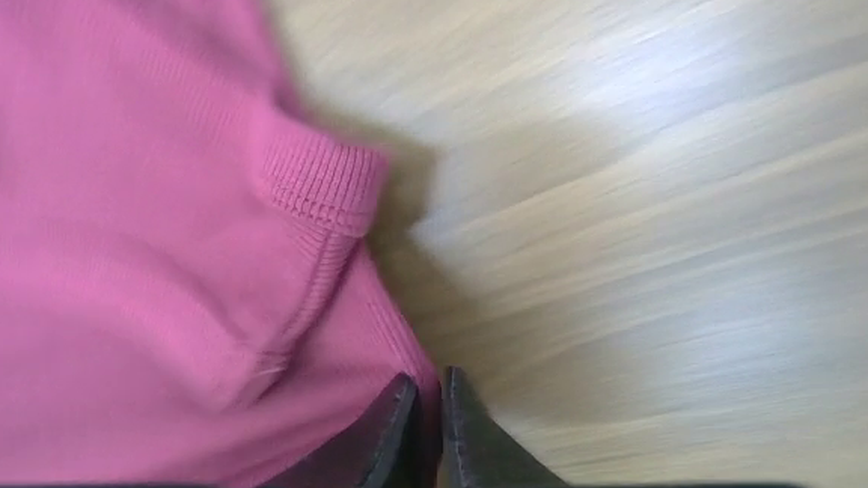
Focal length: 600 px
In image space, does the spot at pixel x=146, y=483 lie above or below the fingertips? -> The spot at pixel x=146, y=483 appears below the fingertips in the picture.
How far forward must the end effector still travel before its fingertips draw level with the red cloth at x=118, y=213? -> Looks like 55 mm.
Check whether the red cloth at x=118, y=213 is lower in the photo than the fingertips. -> No.
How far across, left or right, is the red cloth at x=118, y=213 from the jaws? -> It comes to 95 mm left.
